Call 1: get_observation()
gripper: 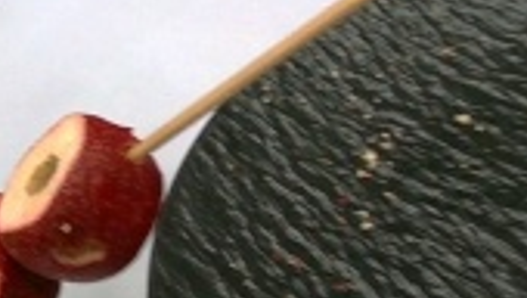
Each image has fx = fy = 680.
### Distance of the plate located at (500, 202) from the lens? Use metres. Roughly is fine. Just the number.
0.19

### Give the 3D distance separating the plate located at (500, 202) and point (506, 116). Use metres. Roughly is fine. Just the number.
0.03

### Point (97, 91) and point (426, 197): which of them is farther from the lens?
point (97, 91)

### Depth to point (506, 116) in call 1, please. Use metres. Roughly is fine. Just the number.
0.20

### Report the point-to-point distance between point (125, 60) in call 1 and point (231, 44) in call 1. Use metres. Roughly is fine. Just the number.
0.06

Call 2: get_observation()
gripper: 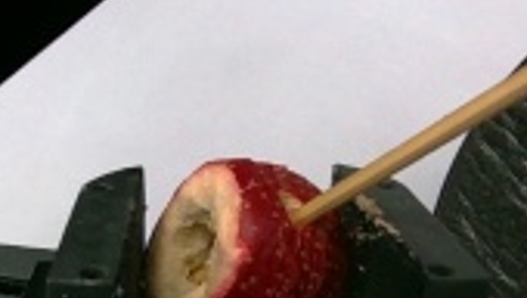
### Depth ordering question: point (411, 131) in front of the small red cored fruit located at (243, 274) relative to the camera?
no

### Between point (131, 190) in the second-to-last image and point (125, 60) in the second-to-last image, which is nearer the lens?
point (131, 190) in the second-to-last image

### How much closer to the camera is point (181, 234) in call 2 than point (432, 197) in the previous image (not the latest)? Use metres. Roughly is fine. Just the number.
0.10

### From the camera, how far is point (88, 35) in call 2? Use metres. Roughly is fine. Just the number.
0.41

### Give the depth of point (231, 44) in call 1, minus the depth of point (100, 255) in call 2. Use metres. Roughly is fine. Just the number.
0.23

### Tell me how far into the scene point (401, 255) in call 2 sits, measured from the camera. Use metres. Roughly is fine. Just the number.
0.08

